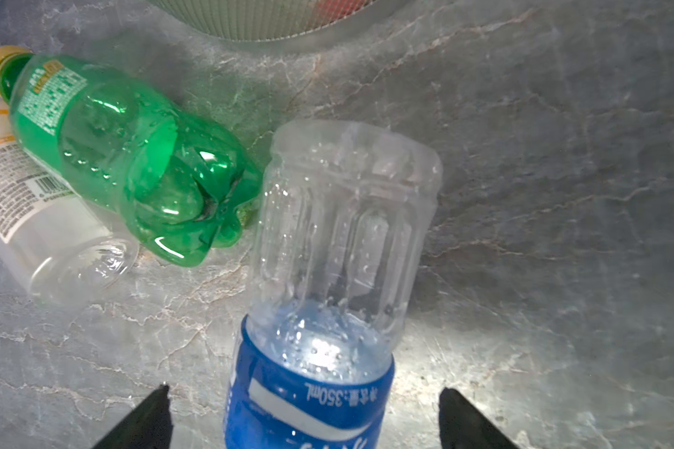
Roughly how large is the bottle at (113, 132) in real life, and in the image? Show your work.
Physical size ≈ 16.0 cm
Edges: (3, 47), (241, 231)
Size in the image = √((241 - 3)² + (231 - 47)²) = 301 px
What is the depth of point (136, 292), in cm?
20.3
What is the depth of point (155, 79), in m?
0.18
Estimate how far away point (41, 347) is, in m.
0.24
